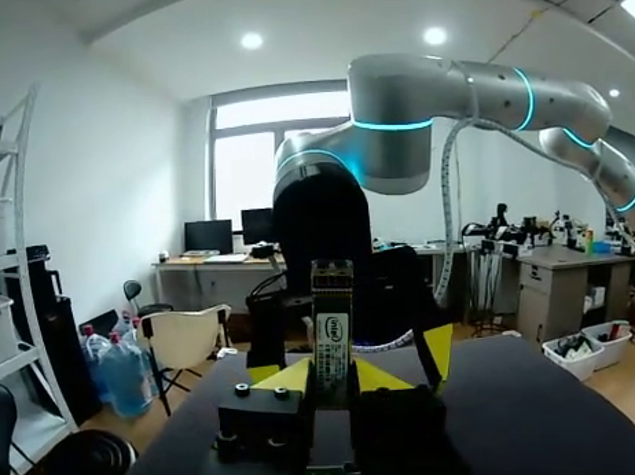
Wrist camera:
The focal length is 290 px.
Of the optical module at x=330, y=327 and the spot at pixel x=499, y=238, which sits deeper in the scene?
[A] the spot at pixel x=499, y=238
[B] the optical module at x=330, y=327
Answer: A
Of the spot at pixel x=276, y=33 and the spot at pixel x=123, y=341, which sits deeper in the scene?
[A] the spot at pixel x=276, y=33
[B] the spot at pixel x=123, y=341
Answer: A
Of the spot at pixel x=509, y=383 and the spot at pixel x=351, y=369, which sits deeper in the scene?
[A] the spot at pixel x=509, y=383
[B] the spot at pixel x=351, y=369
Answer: A
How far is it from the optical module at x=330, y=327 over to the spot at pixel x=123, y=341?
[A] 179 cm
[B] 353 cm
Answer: A
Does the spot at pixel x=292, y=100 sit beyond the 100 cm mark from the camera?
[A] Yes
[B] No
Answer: A
